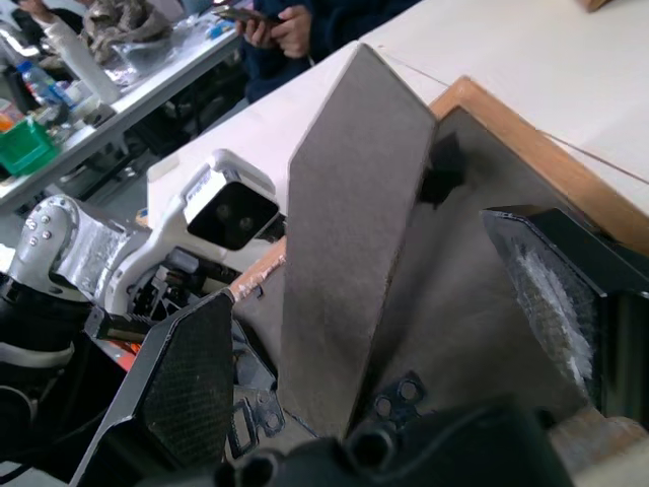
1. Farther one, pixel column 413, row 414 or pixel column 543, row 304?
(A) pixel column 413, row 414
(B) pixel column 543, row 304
A
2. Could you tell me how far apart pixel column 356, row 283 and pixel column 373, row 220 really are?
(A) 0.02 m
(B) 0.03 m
A
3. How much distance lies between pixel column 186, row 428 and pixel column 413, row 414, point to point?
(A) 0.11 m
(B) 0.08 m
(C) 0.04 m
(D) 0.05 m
B
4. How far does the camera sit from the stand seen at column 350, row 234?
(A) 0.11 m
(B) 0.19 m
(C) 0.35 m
A
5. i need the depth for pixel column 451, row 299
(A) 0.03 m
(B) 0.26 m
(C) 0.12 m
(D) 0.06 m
C
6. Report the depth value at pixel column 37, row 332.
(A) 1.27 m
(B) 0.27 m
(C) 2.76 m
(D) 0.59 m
B
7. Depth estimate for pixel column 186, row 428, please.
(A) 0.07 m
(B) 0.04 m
A
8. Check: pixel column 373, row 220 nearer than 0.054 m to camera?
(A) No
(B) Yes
A
